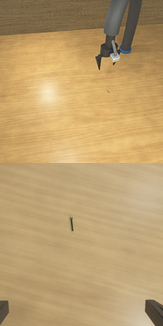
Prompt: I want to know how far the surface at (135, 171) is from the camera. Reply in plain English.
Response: Maybe 0.262 meters.

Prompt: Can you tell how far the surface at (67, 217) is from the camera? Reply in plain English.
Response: 0.271 meters or so.

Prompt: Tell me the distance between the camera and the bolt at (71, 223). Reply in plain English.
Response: I'd estimate 0.269 meters.

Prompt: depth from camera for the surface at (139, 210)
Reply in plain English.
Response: 0.270 meters.

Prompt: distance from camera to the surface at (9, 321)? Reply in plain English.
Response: It's roughly 0.293 meters from the lens.

